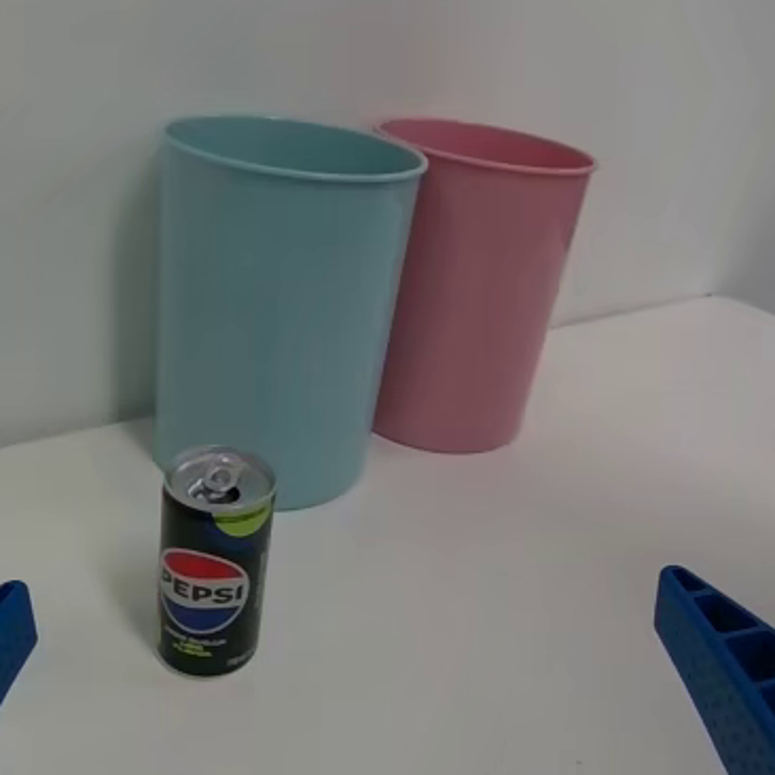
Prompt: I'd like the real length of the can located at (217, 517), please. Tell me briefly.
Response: I'd guess 111 millimetres.

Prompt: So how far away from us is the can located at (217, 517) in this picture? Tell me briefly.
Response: The camera is 364 millimetres from the can located at (217, 517).

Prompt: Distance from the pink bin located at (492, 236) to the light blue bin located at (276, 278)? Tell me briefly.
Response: Around 168 millimetres, point to point.

